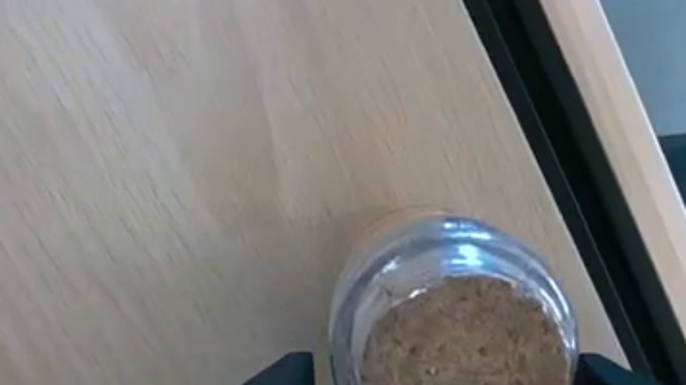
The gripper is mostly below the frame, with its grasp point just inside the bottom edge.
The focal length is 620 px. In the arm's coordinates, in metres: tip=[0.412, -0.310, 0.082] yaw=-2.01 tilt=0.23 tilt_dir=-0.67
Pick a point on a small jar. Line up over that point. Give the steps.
Small jar: pixel (449, 316)
Spot straight below the gripper: (447, 377)
Offset right in the picture ≈ -0.003 m
Offset up in the picture ≈ 0.014 m
Picture right, in the arm's axes = (cos(yaw), sin(yaw)) = (cos(-2.01), sin(-2.01)) = (-0.425, -0.905)
Picture up, in the arm's axes = (-sin(yaw), cos(yaw)) = (0.905, -0.425)
Move = offset right · picture right + offset up · picture up = -0.003 · (-0.425, -0.905) + 0.014 · (0.905, -0.425) = (0.014, -0.003) m
New position = tip + move = (0.412, -0.310) + (0.014, -0.003) = (0.426, -0.313) m
Length of the move = √(0.014² + (-0.003)²) = 0.014 m
Lined up before moving (within 0.02 m)? 0.014 < 0.02, so yes
